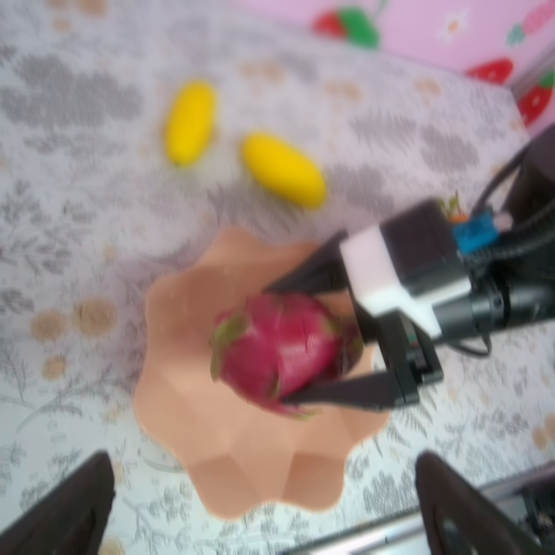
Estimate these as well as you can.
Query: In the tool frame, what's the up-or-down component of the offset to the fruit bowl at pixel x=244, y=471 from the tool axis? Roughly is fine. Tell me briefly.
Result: 18cm down relative to the gripper axis.
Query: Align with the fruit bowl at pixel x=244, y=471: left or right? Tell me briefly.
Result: Going by the photo, left.
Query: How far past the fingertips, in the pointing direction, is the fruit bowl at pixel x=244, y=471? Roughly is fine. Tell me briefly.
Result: 13cm or so.
